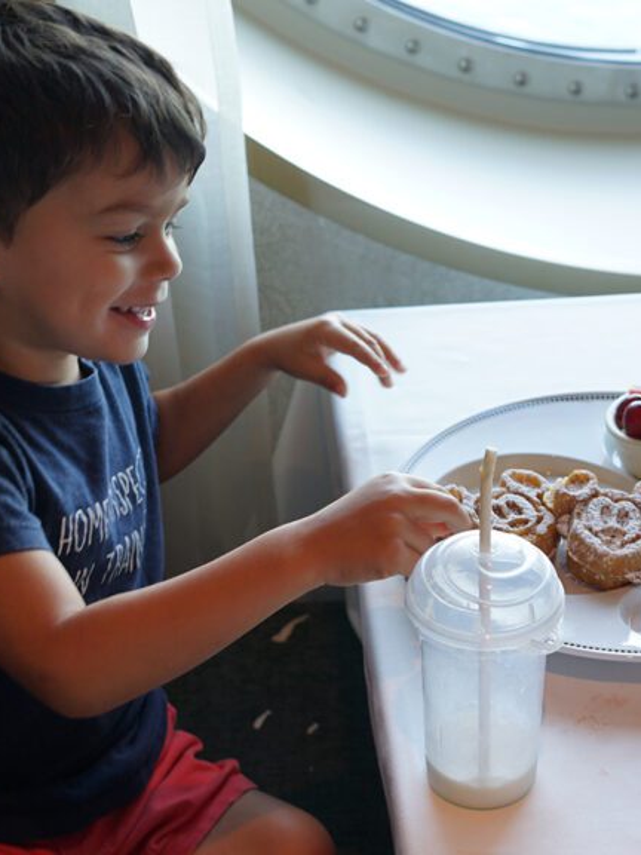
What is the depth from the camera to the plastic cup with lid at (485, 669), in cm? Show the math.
Edges: (478, 531), (478, 808)
Physical span across the view ~ 15.8 cm
Span in the image = 808 - 531 = 277 px
Focal length ~ 1310 px
Distance = focal length * physical span / span in the image = 1310 * 15.8 / 277 = 74.7 cm
